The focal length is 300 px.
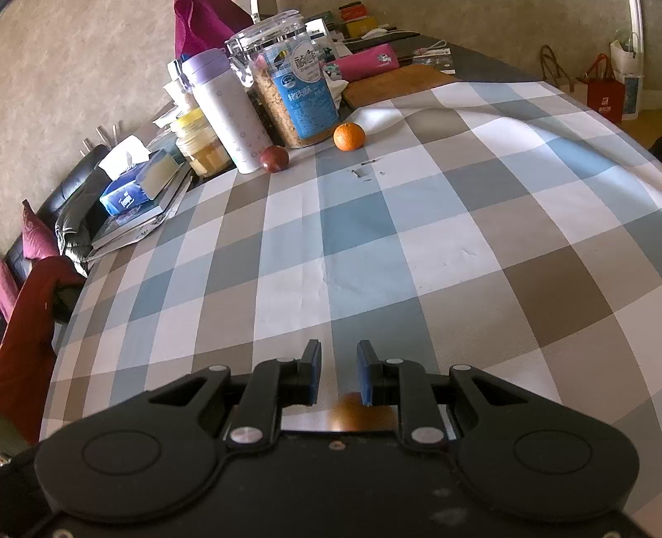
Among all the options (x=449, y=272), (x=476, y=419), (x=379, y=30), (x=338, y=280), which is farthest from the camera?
(x=379, y=30)

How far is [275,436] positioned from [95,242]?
0.655 m

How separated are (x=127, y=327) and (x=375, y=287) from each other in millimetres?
289

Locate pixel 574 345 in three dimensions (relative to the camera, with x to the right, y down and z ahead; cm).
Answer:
(14.2, 4.5, 14.2)

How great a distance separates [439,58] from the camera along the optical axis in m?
0.523

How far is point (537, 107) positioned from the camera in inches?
11.93

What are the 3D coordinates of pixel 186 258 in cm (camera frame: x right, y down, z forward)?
(-18.0, -1.5, 33.4)

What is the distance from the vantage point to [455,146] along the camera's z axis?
11.71 inches

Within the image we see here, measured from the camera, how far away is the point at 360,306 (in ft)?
0.706

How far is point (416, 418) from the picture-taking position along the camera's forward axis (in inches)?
2.43

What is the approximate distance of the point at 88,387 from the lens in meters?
0.259

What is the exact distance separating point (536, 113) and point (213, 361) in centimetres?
45.1

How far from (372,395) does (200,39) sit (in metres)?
0.879

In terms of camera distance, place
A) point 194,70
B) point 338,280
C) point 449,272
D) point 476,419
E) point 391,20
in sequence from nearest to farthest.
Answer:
point 476,419, point 449,272, point 338,280, point 194,70, point 391,20

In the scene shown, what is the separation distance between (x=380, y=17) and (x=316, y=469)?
155.8cm

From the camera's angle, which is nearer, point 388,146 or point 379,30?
point 388,146

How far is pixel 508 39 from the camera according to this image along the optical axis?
1.070m

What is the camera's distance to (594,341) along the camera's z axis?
13.7 centimetres

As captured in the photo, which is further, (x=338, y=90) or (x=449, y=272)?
(x=338, y=90)

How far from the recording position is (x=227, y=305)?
0.260m

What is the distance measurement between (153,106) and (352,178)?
153.5cm

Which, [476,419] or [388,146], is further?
[388,146]

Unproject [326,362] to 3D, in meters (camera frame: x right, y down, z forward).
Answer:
(-0.008, 0.060, 0.196)
